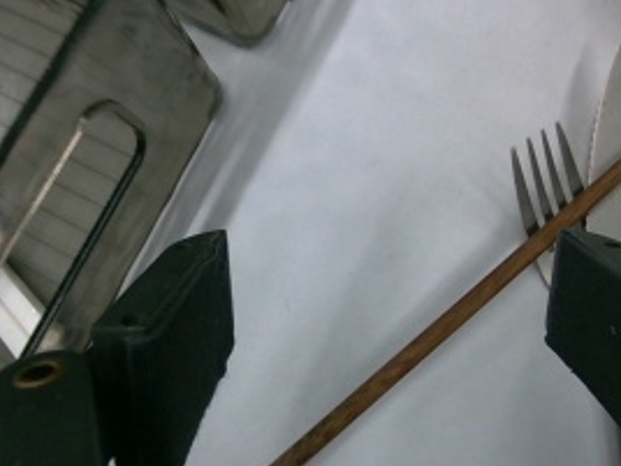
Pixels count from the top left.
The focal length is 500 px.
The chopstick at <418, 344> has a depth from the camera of 160 millimetres.
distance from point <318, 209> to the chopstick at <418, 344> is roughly 56 millimetres
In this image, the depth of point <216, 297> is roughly 90 millimetres.
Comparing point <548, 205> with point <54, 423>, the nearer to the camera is point <54, 423>.
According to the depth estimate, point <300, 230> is 174 millimetres from the camera.
